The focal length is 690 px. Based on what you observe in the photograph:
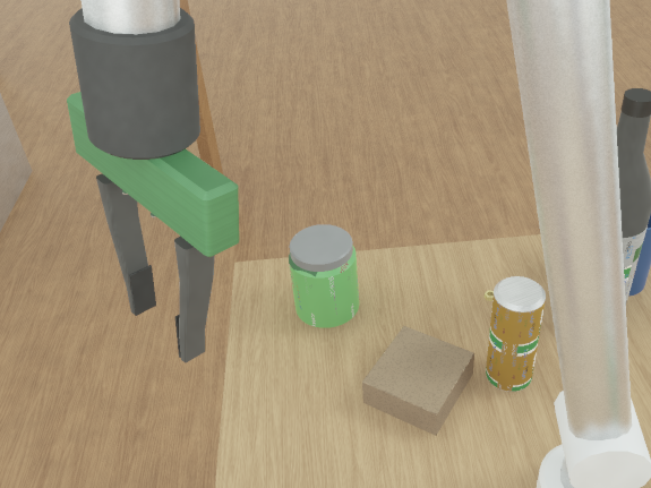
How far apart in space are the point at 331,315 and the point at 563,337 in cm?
38.7

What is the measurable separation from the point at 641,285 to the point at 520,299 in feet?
0.886

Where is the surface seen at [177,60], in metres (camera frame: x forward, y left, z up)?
(0.394, 0.083, 0.103)

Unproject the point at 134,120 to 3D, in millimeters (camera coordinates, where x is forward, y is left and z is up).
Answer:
(402, 109, 71)

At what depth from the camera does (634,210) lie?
2.319 feet

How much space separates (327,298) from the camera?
83.1cm

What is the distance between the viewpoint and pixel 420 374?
75.1cm

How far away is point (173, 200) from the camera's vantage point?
16.75 inches

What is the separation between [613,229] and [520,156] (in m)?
2.100

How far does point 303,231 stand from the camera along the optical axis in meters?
0.849

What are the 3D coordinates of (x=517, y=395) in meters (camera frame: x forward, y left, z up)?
(0.763, -0.216, -0.171)

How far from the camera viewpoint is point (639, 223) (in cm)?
72.1

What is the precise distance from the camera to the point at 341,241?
828mm

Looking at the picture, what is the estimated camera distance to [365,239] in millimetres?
2143

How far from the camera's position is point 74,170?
2.595 m

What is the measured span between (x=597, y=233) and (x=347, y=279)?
16.87 inches
